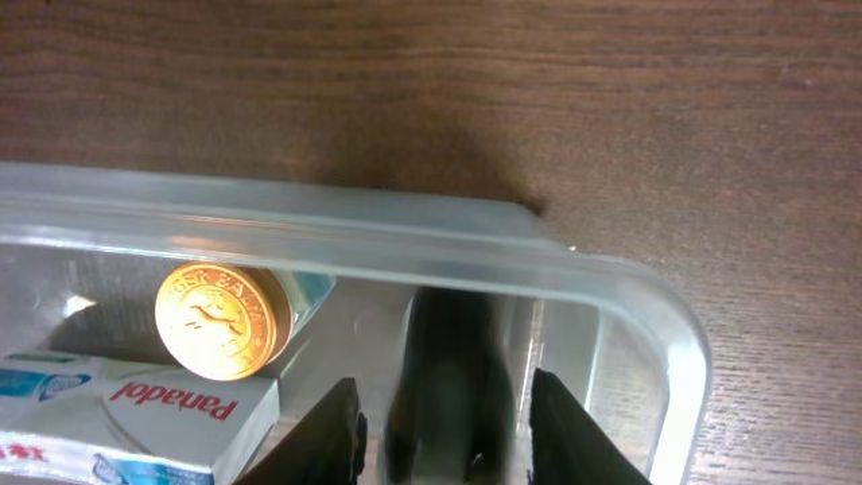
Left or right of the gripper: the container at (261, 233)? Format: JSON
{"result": "left"}
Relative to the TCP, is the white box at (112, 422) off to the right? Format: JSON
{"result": false}
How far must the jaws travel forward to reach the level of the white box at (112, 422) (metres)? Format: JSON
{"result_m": 0.046}
